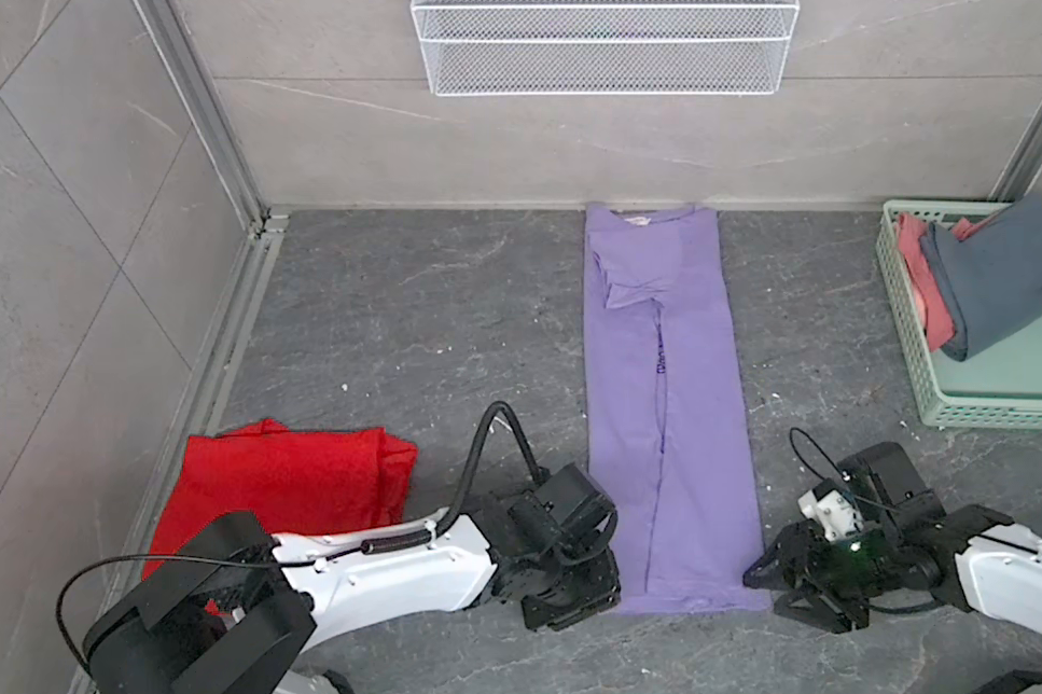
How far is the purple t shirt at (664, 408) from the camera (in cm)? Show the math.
Real size: about 19.7 cm
Endpoints: (588, 416), (741, 399)
Size in the image = sqrt((741 - 588)^2 + (416 - 399)^2) = 154 px
Focal length: about 780 px
Depth = focal length * real size / size in the image = 780 * 19.7 / 154 = 99.8 cm
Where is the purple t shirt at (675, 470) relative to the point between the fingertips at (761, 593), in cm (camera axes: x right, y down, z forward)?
-8.3, -10.8, 9.7
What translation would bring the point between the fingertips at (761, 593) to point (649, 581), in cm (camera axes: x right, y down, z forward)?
-12.0, -0.8, 1.3
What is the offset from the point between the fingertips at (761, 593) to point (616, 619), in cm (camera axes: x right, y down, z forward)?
-15.5, 2.9, 0.2
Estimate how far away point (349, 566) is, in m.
0.503
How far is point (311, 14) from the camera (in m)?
1.016
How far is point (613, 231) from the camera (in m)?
1.187
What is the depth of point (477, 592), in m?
0.603
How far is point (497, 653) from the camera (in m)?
0.823
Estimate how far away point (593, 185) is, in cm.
123.4
